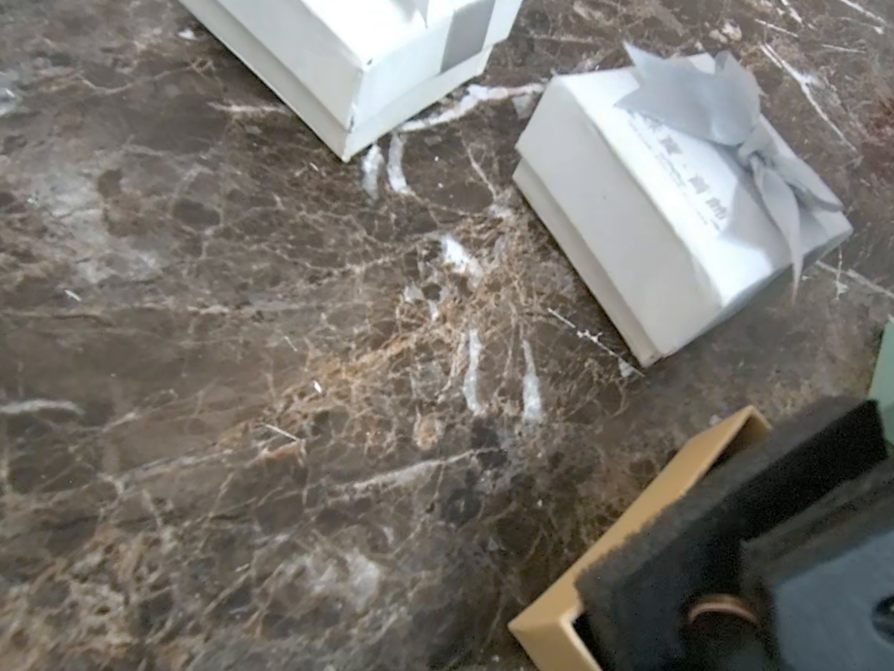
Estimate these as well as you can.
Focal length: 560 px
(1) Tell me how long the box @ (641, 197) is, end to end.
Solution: About 2.9 in.
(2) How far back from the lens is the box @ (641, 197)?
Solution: About 5.7 in.
